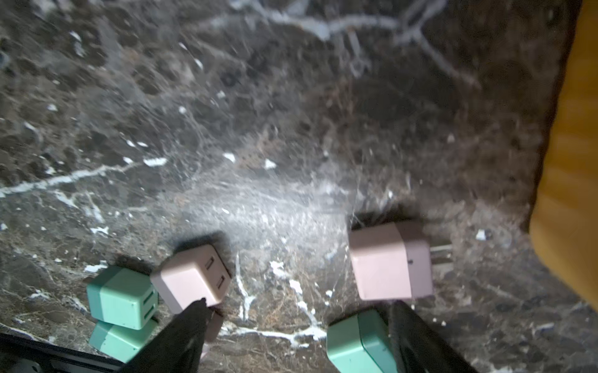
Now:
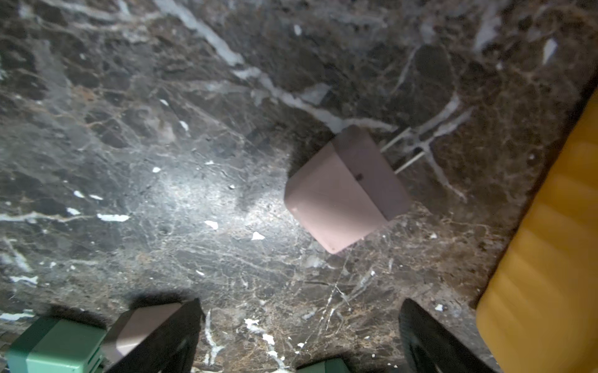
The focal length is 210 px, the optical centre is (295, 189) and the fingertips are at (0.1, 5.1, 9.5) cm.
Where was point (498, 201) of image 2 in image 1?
[522, 80]
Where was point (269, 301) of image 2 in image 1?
[290, 239]
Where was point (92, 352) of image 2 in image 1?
[147, 293]
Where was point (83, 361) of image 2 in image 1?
[139, 298]
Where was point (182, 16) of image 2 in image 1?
out of view
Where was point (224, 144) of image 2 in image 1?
[230, 73]
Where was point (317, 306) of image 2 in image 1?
[338, 241]
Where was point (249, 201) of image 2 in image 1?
[257, 127]
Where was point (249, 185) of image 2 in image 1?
[256, 110]
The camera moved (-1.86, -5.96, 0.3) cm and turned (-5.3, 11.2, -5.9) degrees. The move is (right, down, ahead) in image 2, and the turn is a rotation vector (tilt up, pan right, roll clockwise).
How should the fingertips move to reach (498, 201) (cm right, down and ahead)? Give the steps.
In image 1: (522, 80)
Lens distortion: small
Without the rotation = (522, 80) rotated by (5.3, -11.2, 5.9) degrees = (464, 95)
Disparity in y = 95 - 201 = -106 px
Pixels from centre = 95 - 189 = -94 px
Depth = (focal length * move down - pixels from centre * move ahead) / disparity = (210 * (-5.96) - (-94) * 0.3) / (-106) = (-1251.6 - (-28.2)) / (-106) = -1223.4 / (-106) = 11.5 cm
Right of the camera = (x - centre x) * depth / focal length = (498 - 295) * 11.5 / 210 = 11.1 cm
Down from the camera = (y - centre y) * depth / focal length = (201 - 189) * 11.5 / 210 = 0.7 cm
Offset = (right, down, depth) - fingertips = (11.1, 0.7, 11.5) - (0.1, 5.1, 9.5) = (11.0, -4.4, 2.0) cm
Would closing now pinch that exact spot? no
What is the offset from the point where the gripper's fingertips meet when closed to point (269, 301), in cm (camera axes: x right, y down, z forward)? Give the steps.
In image 1: (290, 239)
Lens distortion: small
Without the rotation = (290, 239) rotated by (5.3, -11.2, 5.9) degrees = (244, 217)
Disparity in y = 217 - 301 = -84 px
Pixels from centre = 217 - 189 = 28 px
Depth = (focal length * move down - pixels from centre * move ahead) / disparity = (210 * (-5.96) - 28 * 0.3) / (-84) = (-1251.6 - 8.4) / (-84) = -1260 / (-84) = 15.0 cm
Right of the camera: about -1.9 cm
Down from the camera: about 7.5 cm
Offset = (right, down, depth) - fingertips = (-1.9, 7.5, 15.0) - (0.1, 5.1, 9.5) = (-2.0, 2.4, 5.5) cm
Would closing now pinch that exact spot? no
